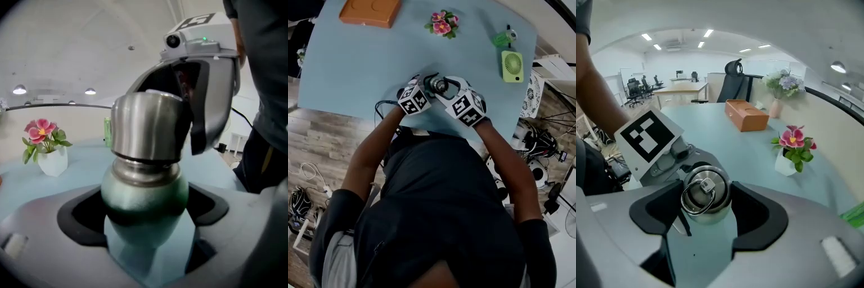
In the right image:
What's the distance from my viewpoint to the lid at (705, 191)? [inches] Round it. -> Depth: 4 in.
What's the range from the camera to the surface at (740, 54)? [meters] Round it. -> Depth: 4.09 m.
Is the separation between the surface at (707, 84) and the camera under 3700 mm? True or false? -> True
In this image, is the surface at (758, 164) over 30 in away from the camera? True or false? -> False
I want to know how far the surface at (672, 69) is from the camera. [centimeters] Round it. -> Around 392 cm.
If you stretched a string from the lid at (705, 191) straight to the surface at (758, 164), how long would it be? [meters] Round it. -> Just about 0.25 m.
